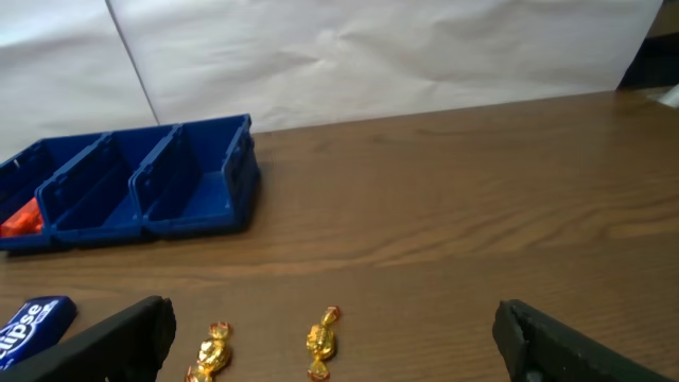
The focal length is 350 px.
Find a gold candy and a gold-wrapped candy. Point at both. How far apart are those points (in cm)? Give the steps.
Gold candy: at (321, 346), depth ~ 25.5 cm
Gold-wrapped candy: at (215, 349), depth ~ 26.0 cm
Difference across the image ~ 8.0 cm
Depth difference = 26.0 - 25.5 = 0.5 cm
Straight-line distance = sqrt(difference across the image**2 + depth difference**2) = sqrt(8.0**2 + 0.5**2) = 8.0 cm
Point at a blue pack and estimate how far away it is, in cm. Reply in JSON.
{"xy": [34, 330], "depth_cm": 27.4}
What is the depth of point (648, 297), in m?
0.268
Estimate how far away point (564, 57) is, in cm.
55.1
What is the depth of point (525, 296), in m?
0.281
